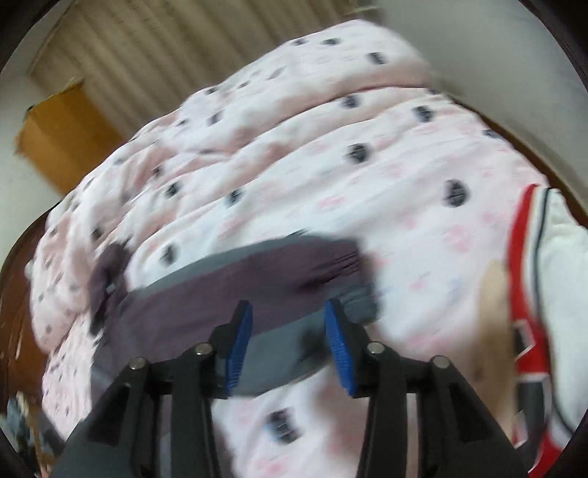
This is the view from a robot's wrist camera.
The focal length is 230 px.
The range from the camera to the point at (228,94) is 551mm.
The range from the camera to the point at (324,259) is 182mm.
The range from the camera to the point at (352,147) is 269mm.
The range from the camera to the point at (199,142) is 365mm.
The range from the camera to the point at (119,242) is 372mm.
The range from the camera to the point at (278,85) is 293mm.
